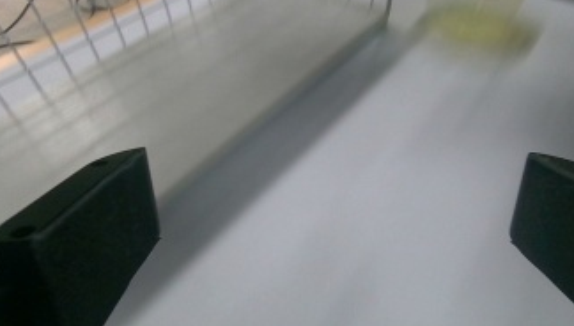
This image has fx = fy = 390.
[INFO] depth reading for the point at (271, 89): 290 mm.
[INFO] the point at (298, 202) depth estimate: 239 mm.
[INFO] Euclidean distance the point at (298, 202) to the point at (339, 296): 64 mm.
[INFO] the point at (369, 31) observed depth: 351 mm.
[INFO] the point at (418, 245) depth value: 215 mm.
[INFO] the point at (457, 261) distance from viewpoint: 207 mm.
